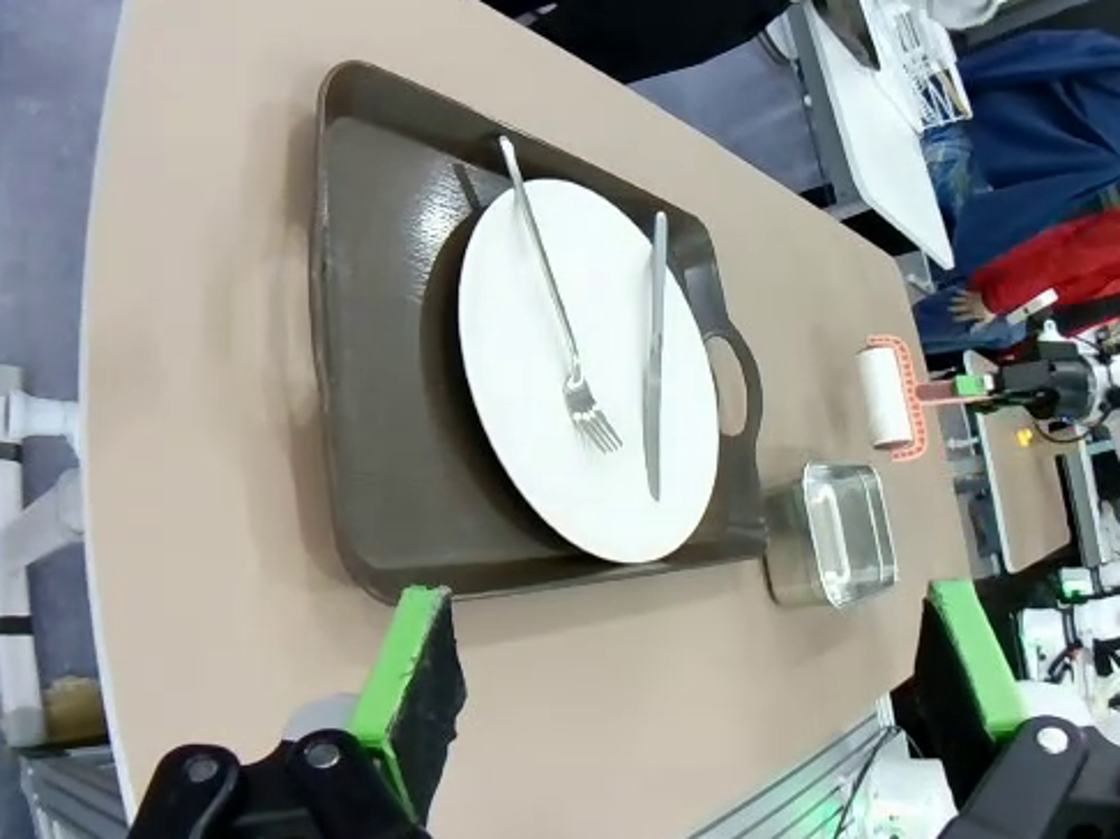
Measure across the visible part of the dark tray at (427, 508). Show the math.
Physical size ~ 28.0 cm
Edges: (510, 128), (561, 584)
Size in the image = sqrt((561 - 510)**2 + (584 - 128)**2) = 459 px
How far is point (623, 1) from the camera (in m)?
1.08
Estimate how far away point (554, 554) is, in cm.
48.0
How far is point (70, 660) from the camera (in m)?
0.85
